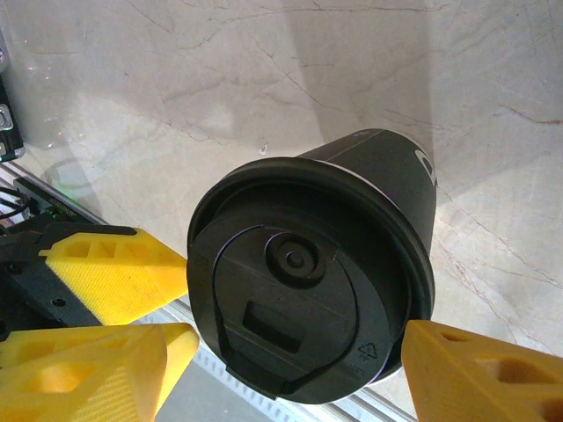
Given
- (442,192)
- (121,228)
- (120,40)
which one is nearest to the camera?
(121,228)

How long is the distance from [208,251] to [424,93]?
0.451 ft

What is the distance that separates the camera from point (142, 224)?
1.169ft

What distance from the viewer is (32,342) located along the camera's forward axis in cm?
11.4

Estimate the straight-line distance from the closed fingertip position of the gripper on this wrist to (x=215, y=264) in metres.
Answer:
0.04

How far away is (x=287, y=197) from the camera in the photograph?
0.10 metres

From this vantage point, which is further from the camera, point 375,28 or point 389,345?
point 375,28

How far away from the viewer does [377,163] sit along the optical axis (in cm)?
13.1

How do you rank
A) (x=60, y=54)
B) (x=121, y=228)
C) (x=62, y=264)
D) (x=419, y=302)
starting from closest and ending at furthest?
(x=419, y=302) < (x=62, y=264) < (x=121, y=228) < (x=60, y=54)

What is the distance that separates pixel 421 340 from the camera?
0.08 meters

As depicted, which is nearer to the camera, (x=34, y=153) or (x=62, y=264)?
(x=62, y=264)

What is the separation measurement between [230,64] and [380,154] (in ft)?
0.44

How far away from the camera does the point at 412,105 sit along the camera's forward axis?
0.594ft

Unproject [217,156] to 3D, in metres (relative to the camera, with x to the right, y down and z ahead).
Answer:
(-0.046, -0.043, 0.264)

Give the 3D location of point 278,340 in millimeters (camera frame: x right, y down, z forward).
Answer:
(0, 44, 117)

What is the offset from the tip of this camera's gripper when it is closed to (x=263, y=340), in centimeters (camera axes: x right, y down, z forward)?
(-0.6, 0.9, 2.6)

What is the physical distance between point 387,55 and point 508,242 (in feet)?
0.39

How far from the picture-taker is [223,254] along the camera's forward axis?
0.11 meters

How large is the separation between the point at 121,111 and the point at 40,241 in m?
0.18

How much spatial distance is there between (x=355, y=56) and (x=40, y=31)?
0.973ft

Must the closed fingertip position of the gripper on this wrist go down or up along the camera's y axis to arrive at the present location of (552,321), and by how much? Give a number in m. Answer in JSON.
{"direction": "down", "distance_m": 0.025}

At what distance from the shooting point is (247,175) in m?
0.11

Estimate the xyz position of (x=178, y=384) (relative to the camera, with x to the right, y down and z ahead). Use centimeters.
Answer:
(-13.7, 23.7, 47.2)

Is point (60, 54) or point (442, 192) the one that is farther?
point (60, 54)

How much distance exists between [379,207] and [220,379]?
38.4 centimetres

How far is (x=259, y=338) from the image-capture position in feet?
0.39

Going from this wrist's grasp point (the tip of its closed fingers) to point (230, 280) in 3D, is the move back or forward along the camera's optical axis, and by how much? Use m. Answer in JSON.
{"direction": "forward", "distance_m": 0.020}
